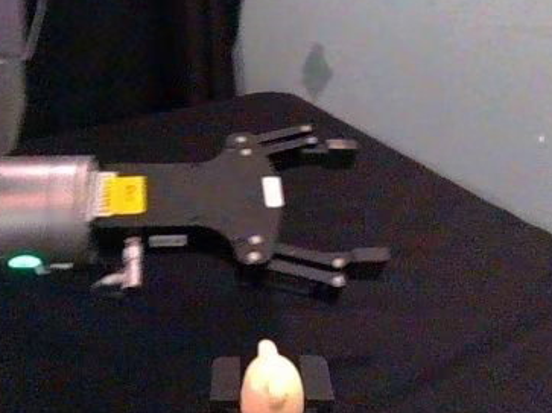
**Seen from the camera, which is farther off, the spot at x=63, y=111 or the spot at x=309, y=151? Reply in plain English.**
The spot at x=63, y=111, it's more distant.

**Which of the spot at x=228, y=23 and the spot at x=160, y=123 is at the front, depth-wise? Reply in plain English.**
the spot at x=160, y=123

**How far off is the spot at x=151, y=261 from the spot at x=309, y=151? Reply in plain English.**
It's about 202 millimetres.

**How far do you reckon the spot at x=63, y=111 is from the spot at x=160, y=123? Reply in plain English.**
It's about 215 millimetres.

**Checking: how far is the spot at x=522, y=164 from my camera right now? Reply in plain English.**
523 millimetres, roughly.

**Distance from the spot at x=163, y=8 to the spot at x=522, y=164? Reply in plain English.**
Approximately 581 millimetres.

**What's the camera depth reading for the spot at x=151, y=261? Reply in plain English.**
It's about 485 millimetres away.

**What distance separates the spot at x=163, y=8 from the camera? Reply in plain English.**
Roughly 878 millimetres.

